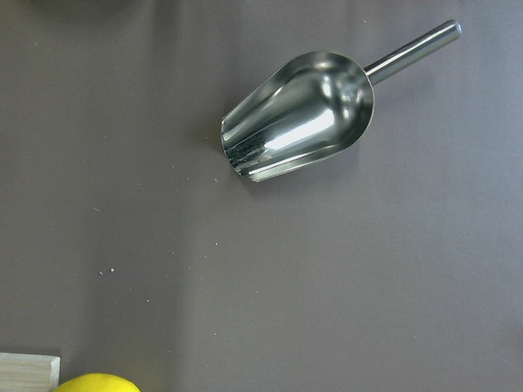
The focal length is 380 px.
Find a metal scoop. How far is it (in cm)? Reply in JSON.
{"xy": [298, 113], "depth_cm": 35.7}
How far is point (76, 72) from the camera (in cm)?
37.2
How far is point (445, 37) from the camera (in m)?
0.34
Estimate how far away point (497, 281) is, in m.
0.39
